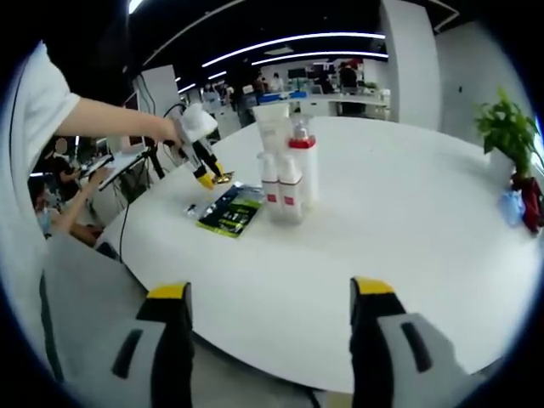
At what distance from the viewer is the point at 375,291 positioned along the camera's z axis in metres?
0.081

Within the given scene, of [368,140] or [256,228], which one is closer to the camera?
[256,228]

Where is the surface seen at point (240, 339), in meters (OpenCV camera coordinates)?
(-0.034, 0.155, 0.157)

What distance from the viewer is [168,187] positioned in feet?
1.718

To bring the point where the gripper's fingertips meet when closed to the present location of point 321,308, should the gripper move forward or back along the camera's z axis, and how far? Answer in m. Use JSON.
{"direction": "forward", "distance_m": 0.046}

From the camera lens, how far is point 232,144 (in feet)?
2.454

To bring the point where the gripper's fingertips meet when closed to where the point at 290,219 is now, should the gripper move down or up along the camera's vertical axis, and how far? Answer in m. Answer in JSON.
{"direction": "up", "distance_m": 0.028}

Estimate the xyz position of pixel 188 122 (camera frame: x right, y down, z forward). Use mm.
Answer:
(-168, -164, 310)

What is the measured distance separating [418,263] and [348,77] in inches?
164.35

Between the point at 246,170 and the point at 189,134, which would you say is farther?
the point at 246,170

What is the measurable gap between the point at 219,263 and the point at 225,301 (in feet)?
0.217

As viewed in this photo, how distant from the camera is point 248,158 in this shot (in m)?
0.575

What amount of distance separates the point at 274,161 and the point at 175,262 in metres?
0.235

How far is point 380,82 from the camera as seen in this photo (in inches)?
136.73

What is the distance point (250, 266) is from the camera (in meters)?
0.243

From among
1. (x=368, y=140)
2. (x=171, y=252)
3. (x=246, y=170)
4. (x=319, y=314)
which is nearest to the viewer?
(x=319, y=314)

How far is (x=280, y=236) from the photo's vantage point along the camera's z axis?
28.0 cm

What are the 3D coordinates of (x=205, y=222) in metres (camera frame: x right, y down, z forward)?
(-0.131, 0.038, 0.340)

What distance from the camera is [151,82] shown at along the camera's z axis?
2916 mm

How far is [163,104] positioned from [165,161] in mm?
2809

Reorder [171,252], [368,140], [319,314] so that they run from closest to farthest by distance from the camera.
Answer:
[319,314] < [171,252] < [368,140]

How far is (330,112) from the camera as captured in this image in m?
2.110

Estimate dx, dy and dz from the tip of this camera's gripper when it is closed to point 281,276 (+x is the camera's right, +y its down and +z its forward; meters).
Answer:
(0.003, 0.042, 0.093)

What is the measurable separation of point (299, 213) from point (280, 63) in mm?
5589

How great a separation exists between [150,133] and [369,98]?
3.159m

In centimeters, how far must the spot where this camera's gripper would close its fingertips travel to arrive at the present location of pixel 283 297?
9.1
